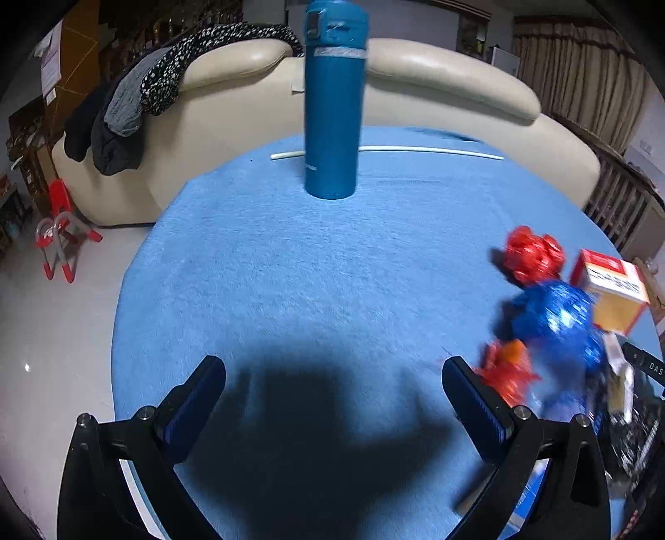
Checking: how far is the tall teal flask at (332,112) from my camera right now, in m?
0.212
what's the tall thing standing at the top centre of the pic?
a blue bottle
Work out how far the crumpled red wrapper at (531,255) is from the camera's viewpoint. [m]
0.175
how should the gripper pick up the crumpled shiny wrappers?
Close gently and slowly, since they look light and easy to crush.
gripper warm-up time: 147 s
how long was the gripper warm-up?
The gripper warm-up was 147 s.
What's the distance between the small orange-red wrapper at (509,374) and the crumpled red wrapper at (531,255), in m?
0.122
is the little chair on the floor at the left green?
no, it's red and grey
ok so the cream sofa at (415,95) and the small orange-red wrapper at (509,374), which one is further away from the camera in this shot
cream sofa
